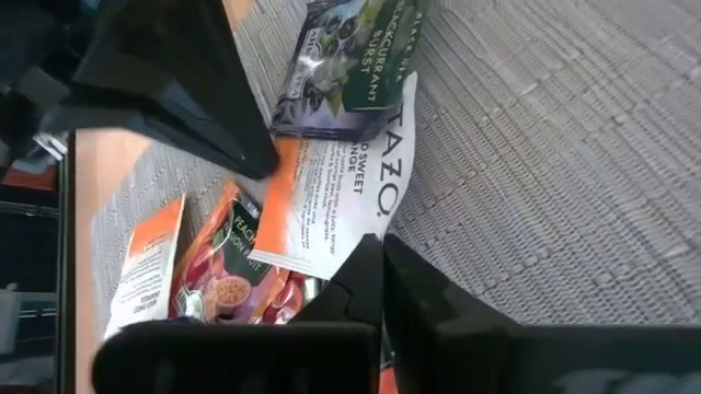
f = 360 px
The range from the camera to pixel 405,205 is 12 cm.
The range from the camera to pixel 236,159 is 15 cm.
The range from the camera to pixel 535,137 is 10 cm.
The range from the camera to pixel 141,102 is 13 cm.
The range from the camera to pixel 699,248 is 8 cm.
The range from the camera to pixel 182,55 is 12 cm.
